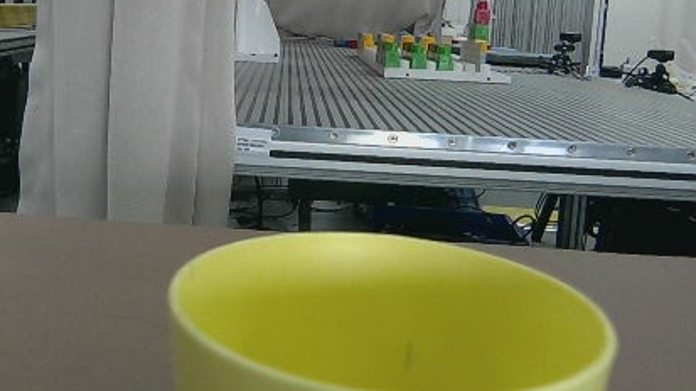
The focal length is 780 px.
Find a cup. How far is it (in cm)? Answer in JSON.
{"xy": [354, 363], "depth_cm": 19.6}
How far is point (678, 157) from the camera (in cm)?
104.8
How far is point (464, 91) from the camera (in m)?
1.617
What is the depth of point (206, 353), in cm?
13.3
